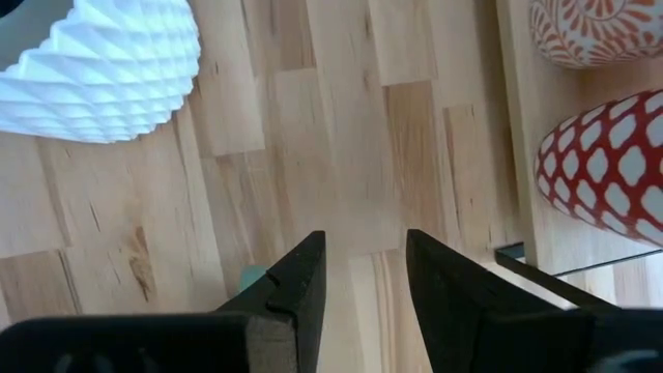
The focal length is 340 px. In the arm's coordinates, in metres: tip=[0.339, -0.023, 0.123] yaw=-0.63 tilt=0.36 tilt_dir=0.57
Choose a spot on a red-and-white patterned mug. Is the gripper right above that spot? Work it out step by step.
Red-and-white patterned mug: at (591, 32)
Where the gripper would land: (328, 209)
Gap right in the picture ≈ 0.125 m
Gap up in the picture ≈ 0.096 m
Picture right, in the arm's axes = (cos(yaw), sin(yaw)) = (cos(-0.63), sin(-0.63)) = (0.808, -0.589)
Picture up, in the arm's axes = (-sin(yaw), cos(yaw)) = (0.589, 0.808)
Move = gap right * picture right + gap up * picture up = 0.125 * (0.808, -0.589) + 0.096 * (0.589, 0.808) = (0.158, 0.004) m
Target = tip + move = (0.339, -0.023) + (0.158, 0.004) = (0.497, -0.019) m
Length of the move = sqrt(0.158^2 + 0.004^2) = 0.158 m
Lined up (within 0.02 m)? 0.158 >= 0.02, so no
